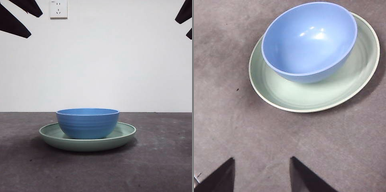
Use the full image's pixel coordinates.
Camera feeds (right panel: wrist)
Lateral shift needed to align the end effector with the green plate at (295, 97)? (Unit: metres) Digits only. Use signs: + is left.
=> -0.054
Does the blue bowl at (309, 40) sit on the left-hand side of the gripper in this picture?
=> no
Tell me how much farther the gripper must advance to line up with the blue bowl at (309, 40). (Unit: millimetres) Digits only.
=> 273
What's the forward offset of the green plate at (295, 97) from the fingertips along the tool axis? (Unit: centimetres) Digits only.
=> 21.7
